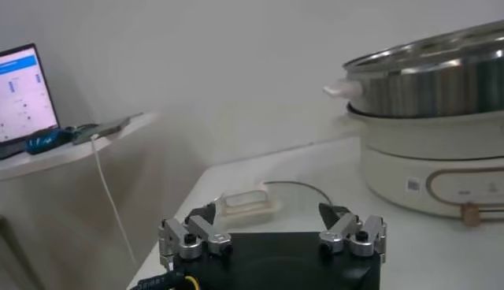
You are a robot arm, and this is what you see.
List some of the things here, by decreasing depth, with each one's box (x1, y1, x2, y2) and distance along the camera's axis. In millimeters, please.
1. laptop: [0, 43, 59, 159], 689 mm
2. blue computer mouse: [25, 128, 74, 154], 459 mm
3. white plastic handle: [333, 114, 366, 136], 415 mm
4. white plastic handle: [324, 79, 362, 100], 385 mm
5. white electric cooker: [324, 21, 504, 225], 301 mm
6. stainless steel steamer pot: [324, 20, 504, 118], 270 mm

